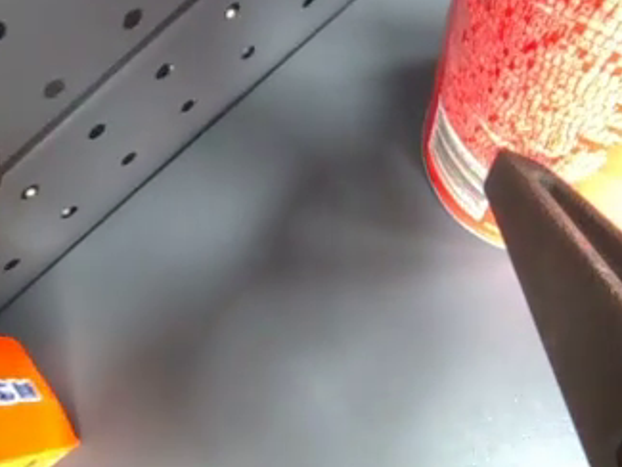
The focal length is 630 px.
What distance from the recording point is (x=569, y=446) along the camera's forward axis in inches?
6.87

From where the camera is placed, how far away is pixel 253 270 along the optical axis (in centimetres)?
18.9

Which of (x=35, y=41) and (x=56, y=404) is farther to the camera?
(x=56, y=404)

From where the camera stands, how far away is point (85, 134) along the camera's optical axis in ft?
0.519

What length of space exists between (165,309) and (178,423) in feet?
0.109

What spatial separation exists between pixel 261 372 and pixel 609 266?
0.103 meters

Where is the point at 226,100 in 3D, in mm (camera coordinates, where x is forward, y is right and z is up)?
(196, -26, 42)

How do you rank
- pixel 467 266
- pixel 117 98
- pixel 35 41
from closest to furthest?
1. pixel 35 41
2. pixel 117 98
3. pixel 467 266

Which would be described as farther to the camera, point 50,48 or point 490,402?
point 490,402

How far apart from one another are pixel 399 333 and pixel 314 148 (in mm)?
60

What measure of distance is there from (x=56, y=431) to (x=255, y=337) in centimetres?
6.2

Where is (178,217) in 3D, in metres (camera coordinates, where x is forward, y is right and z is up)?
(0.195, -0.041, 0.005)

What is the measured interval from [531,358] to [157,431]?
0.103m

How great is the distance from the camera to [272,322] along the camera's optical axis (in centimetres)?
18.5

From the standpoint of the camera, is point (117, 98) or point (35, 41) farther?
point (117, 98)

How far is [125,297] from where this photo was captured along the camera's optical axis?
0.190m

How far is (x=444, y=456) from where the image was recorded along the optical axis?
17.5 centimetres

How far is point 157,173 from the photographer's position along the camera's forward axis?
19.8 centimetres

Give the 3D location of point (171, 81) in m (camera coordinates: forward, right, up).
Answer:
(0.168, -0.038, 0.042)

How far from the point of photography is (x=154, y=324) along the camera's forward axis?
0.187 meters

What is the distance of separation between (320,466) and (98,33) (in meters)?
0.125

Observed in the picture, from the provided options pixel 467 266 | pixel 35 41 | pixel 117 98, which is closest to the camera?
pixel 35 41

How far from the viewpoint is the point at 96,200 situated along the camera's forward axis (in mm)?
185
